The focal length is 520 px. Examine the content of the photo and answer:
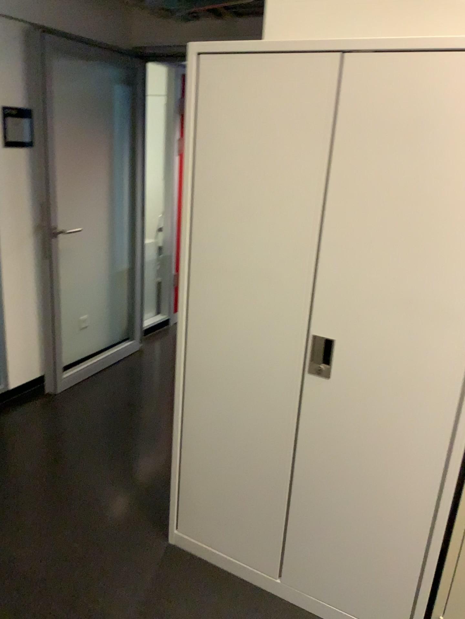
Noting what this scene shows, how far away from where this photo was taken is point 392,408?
155cm

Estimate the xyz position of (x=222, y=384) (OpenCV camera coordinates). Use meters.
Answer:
(-0.03, 0.29, 1.86)

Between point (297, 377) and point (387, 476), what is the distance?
41 cm

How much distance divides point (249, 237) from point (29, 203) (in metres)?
1.85

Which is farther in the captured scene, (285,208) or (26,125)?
(26,125)

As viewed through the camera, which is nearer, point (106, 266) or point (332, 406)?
point (332, 406)

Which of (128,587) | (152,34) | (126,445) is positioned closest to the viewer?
(128,587)

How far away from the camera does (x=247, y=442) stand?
6.11ft

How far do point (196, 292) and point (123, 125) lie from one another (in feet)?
7.24

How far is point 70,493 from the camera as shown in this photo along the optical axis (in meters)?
2.36

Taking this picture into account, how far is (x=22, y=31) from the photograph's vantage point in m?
2.68

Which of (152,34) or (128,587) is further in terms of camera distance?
(152,34)

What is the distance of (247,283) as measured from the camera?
5.62 feet

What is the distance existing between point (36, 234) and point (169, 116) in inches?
67.9

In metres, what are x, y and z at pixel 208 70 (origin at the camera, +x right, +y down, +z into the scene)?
(-0.07, -0.73, 1.61)

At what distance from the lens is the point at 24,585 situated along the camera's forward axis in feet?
6.15

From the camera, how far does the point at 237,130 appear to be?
160 centimetres

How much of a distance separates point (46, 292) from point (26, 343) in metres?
0.36

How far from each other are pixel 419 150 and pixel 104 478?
79.0 inches

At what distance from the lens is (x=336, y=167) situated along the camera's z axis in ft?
4.83

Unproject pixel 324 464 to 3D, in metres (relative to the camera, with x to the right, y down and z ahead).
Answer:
(0.31, 0.54, 1.72)

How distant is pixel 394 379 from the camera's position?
1526 millimetres

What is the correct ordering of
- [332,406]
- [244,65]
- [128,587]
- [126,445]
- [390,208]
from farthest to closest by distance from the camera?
1. [126,445]
2. [128,587]
3. [332,406]
4. [244,65]
5. [390,208]
